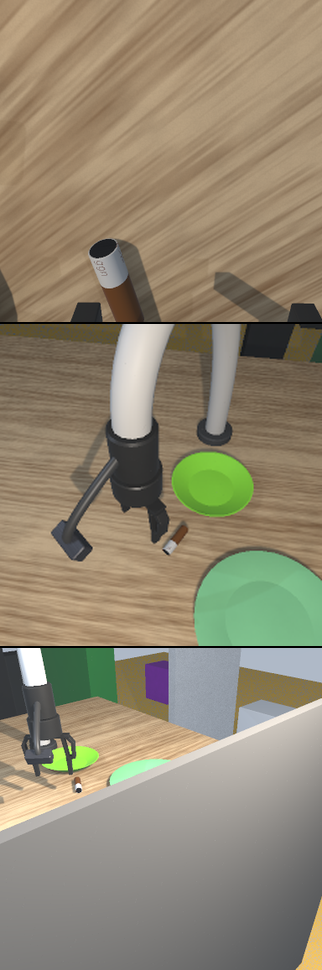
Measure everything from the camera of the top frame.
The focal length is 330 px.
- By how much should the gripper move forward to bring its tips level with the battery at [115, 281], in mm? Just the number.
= 51
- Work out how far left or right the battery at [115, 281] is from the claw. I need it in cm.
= left 4.4
